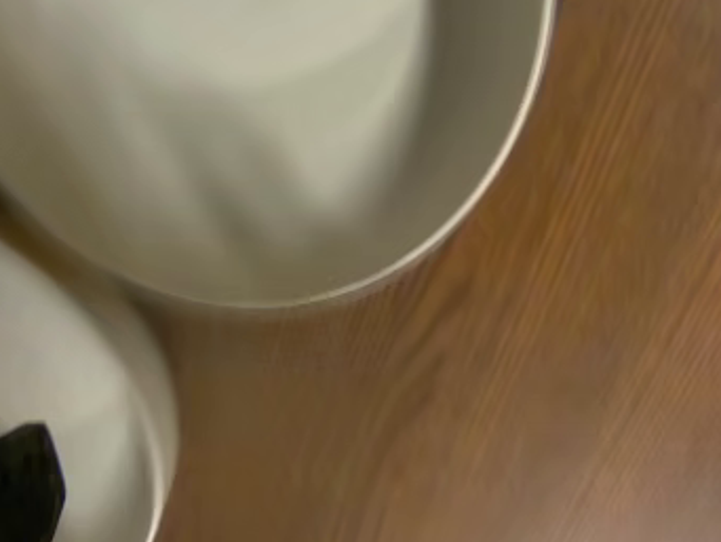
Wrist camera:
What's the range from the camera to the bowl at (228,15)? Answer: about 24.0 centimeters
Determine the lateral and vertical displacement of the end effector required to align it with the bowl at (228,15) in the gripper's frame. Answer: left: 5.7 centimeters / up: 3.4 centimeters
